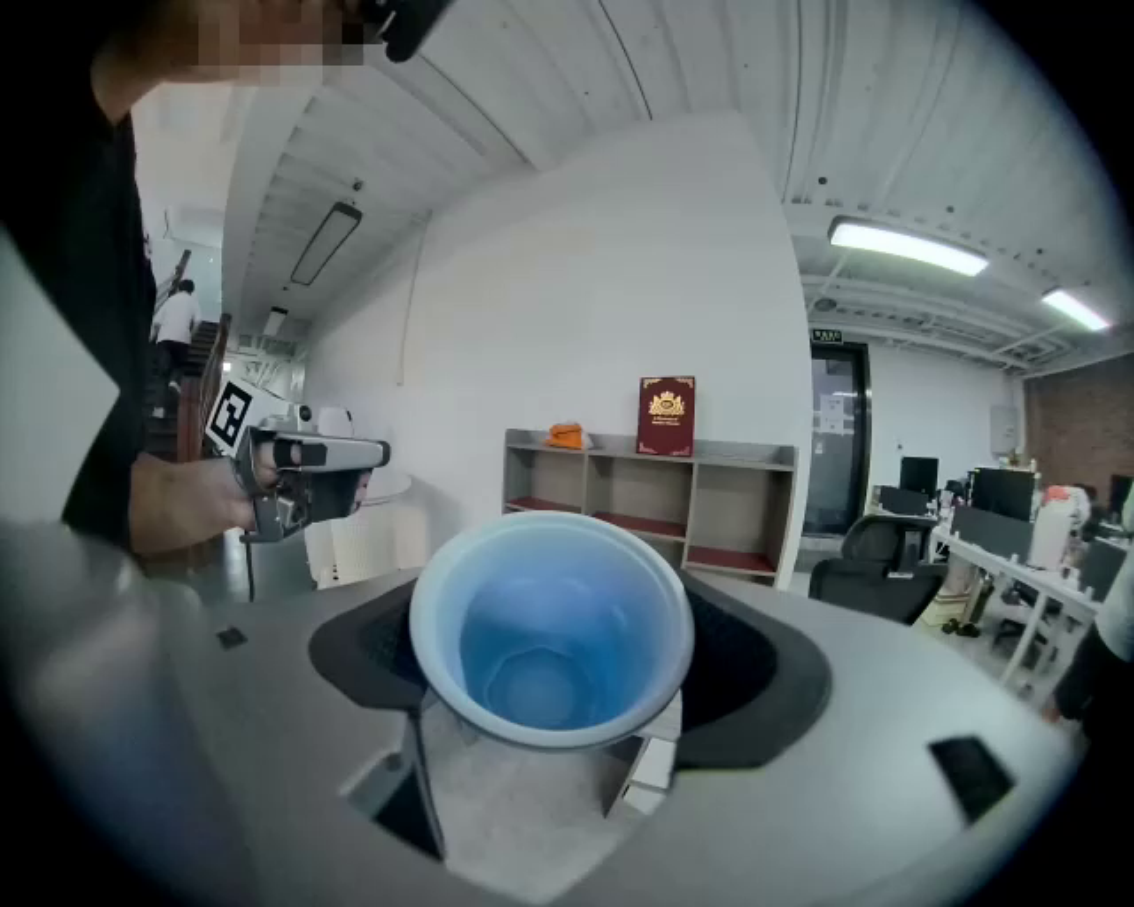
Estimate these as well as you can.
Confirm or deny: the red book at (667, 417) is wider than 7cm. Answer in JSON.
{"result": true}
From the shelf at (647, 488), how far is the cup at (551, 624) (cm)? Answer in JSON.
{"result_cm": 79.4}
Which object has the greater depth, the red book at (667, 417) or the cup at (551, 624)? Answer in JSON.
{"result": "red book"}
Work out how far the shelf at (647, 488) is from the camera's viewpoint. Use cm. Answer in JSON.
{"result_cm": 84.3}
